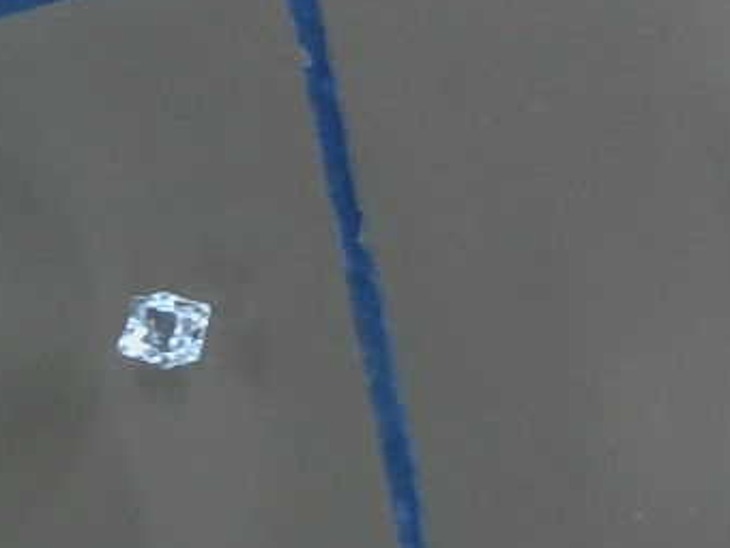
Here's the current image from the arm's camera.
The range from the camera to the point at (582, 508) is 293 mm.
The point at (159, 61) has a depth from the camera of 321 mm.
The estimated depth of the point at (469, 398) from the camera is 300 mm.
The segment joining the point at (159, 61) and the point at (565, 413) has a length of 168 mm.
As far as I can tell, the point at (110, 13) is 324 mm from the camera.
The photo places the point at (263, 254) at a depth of 315 mm.
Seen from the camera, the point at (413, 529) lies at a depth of 307 mm.
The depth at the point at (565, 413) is 293 mm.
